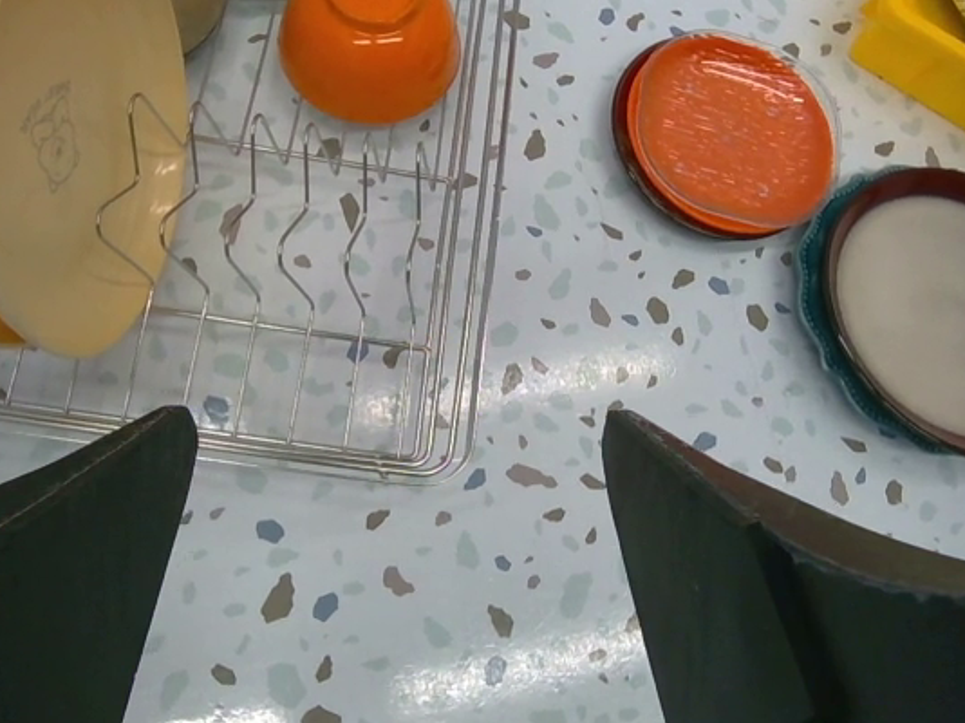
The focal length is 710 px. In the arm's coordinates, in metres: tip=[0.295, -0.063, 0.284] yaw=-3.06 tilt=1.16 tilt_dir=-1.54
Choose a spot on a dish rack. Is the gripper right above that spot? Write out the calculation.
Dish rack: at (313, 319)
Where the gripper would land: (359, 491)
Gap right in the picture ≈ -0.030 m
Gap up in the picture ≈ 0.102 m
Picture right, in the arm's axes = (cos(yaw), sin(yaw)) = (cos(-3.06), sin(-3.06)) = (-0.997, -0.082)
Picture up, in the arm's axes = (-sin(yaw), cos(yaw)) = (0.082, -0.997)
Move = gap right × picture right + gap up × picture up = -0.030 × (-0.997, -0.082) + 0.102 × (0.082, -0.997) = (0.038, -0.099) m
New position = tip + move = (0.295, -0.063) + (0.038, -0.099) = (0.333, -0.162) m
Distance to move = √(0.038² + (-0.099)²) = 0.106 m
Lined up (within 0.02 m)? 0.106 ≥ 0.02, so no
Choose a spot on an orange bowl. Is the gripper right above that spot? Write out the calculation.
Orange bowl: at (371, 42)
Where the gripper would land: (359, 491)
Gap right in the picture ≈ -0.003 m
Gap up in the picture ≈ 0.244 m
Picture right, in the arm's axes = (cos(yaw), sin(yaw)) = (cos(-3.06), sin(-3.06)) = (-0.997, -0.082)
Picture up, in the arm's axes = (-sin(yaw), cos(yaw)) = (0.082, -0.997)
Move = gap right × picture right + gap up × picture up = -0.003 × (-0.997, -0.082) + 0.244 × (0.082, -0.997) = (0.023, -0.243) m
New position = tip + move = (0.295, -0.063) + (0.023, -0.243) = (0.318, -0.306) m
Distance to move = √(0.023² + (-0.243)²) = 0.244 m
Lined up (within 0.02 m)? 0.244 ≥ 0.02, so no
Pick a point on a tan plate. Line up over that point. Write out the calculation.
Tan plate: at (65, 24)
Where the gripper would land: (359, 491)
Gap right in the picture ≈ -0.139 m
Gap up in the picture ≈ 0.191 m
Picture right, in the arm's axes = (cos(yaw), sin(yaw)) = (cos(-3.06), sin(-3.06)) = (-0.997, -0.082)
Picture up, in the arm's axes = (-sin(yaw), cos(yaw)) = (0.082, -0.997)
Move = gap right × picture right + gap up × picture up = -0.139 × (-0.997, -0.082) + 0.191 × (0.082, -0.997) = (0.154, -0.179) m
New position = tip + move = (0.295, -0.063) + (0.154, -0.179) = (0.449, -0.242) m
Distance to move = √(0.154² + (-0.179)²) = 0.236 m
Already lined up (within 0.02 m)? 0.236 ≥ 0.02, so no
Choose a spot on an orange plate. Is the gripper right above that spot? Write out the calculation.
Orange plate: at (736, 127)
Where the gripper would land: (359, 491)
Gap right in the picture ≈ 0.254 m
Gap up in the picture ≈ 0.245 m
Picture right, in the arm's axes = (cos(yaw), sin(yaw)) = (cos(-3.06), sin(-3.06)) = (-0.997, -0.082)
Picture up, in the arm's axes = (-sin(yaw), cos(yaw)) = (0.082, -0.997)
Move = gap right × picture right + gap up × picture up = 0.254 × (-0.997, -0.082) + 0.245 × (0.082, -0.997) = (-0.233, -0.265) m
New position = tip + move = (0.295, -0.063) + (-0.233, -0.265) = (0.062, -0.328) m
Distance to move = √((-0.233)² + (-0.265)²) = 0.353 m
Lined up (within 0.02 m)? 0.353 ≥ 0.02, so no
